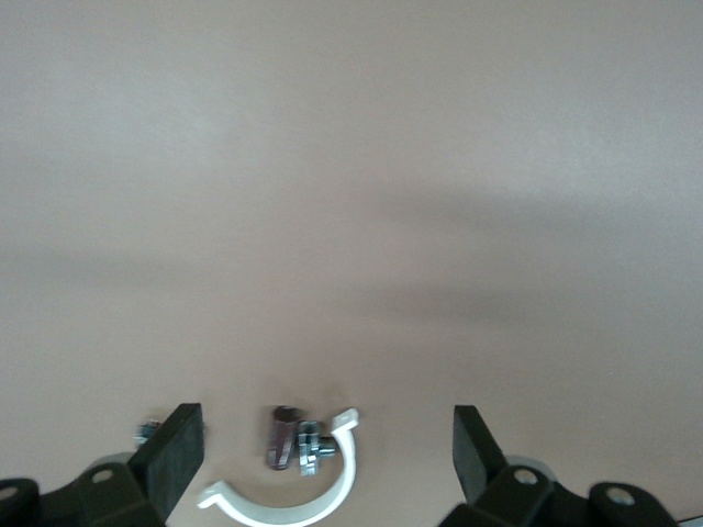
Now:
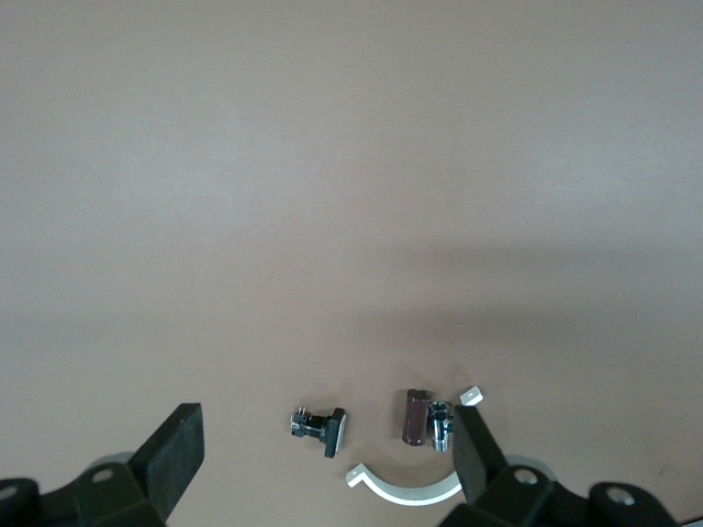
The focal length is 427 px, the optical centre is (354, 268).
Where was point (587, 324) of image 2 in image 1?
[484, 349]
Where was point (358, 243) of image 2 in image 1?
[223, 236]
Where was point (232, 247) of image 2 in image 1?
[64, 227]
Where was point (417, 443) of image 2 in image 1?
[283, 464]
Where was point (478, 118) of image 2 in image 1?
[379, 96]
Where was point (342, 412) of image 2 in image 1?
hidden
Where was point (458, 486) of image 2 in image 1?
[328, 509]
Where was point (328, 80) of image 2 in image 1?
[191, 25]
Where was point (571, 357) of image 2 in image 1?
[463, 383]
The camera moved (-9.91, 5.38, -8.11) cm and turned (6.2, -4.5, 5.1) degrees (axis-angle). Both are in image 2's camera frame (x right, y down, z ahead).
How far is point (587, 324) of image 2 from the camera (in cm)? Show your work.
Same point in image 1: (484, 349)
Lens distortion: small
Corrected for the turn = (484, 349) rotated by (-6.2, 4.5, -5.1) degrees = (535, 387)
Disparity in y = 387 - 324 = 63 px
Pixels from centre = 387 - 268 = 119 px
Depth = (focal length * move down - pixels from centre * move ahead) / disparity = (427 * 5.38 - 119 * (-8.11)) / 63 = (2297.26 - (-965.09)) / 63 = 3262.35 / 63 = 51.8 cm
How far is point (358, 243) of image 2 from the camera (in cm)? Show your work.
Same point in image 1: (223, 236)
Lens distortion: small
Corrected for the turn = (223, 236) rotated by (-6.2, 4.5, -5.1) degrees = (259, 292)
Disparity in x = 259 - 358 = -99 px
Pixels from centre = 259 - 354 = -95 px
Depth = (focal length * move right - pixels from centre * move ahead) / disparity = (427 * (-9.91) - (-95) * (-8.11)) / (-99) = (-4231.57 - 770.45) / (-99) = -5002.02 / (-99) = 50.5 cm
